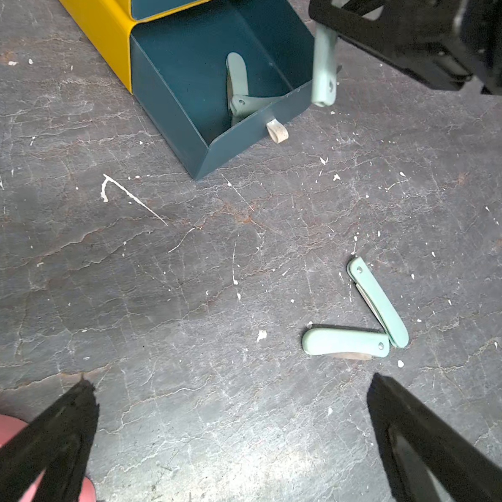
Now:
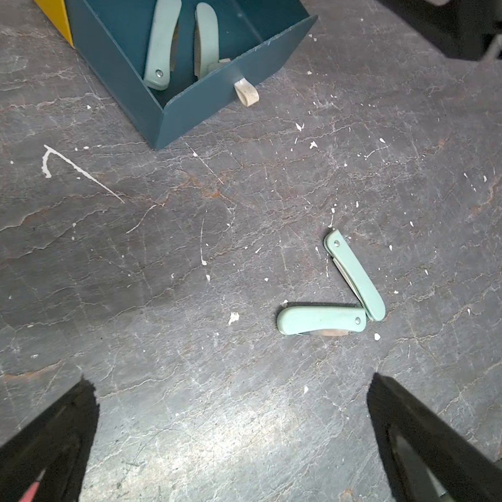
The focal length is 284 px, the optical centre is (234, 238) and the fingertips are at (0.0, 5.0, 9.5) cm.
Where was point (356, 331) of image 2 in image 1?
[379, 356]
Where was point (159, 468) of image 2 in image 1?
[191, 475]
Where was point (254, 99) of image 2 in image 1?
[284, 136]
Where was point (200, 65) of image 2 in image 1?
[232, 105]
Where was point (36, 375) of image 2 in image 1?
[87, 375]
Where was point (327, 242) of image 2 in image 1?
[350, 268]
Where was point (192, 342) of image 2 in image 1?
[223, 355]
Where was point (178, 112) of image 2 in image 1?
[220, 148]
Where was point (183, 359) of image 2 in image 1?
[214, 372]
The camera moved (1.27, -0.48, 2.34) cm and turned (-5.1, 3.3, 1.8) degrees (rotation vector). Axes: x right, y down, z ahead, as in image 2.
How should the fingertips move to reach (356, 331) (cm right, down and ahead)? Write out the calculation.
Match in image 1: (379, 356)
Lens distortion: small, but non-square pixels can throw off triangulation
Depth ≈ 27.7 cm
Right of the camera ≈ 11.8 cm
Down from the camera ≈ 8.4 cm
From the fingertips = (right, down, depth) - fingertips = (11.8, 8.4, 27.7) - (0.0, 5.0, 9.5) = (11.8, 3.4, 18.2) cm
Between the fingers? no
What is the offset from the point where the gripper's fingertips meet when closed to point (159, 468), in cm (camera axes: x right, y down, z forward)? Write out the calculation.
Match in image 1: (191, 475)
Lens distortion: small
With the camera's turn undone = (191, 475) rotated by (5.1, -3.3, -1.8) degrees = (184, 438)
Parallax in y = 438 - 468 = -30 px
Pixels from centre = 438 - 238 = 200 px
Depth = (focal length * move down - pixels from centre * move ahead) / parallax = (284 * (-0.48) - 200 * 2.34) / (-30) = (-136.32 - 468) / (-30) = -604.32 / (-30) = 20.1 cm
Right of the camera ≈ -5.3 cm
Down from the camera ≈ 15.3 cm
From the fingertips = (right, down, depth) - fingertips = (-5.3, 15.3, 20.1) - (0.0, 5.0, 9.5) = (-5.3, 10.3, 10.6) cm
Between the fingers? no
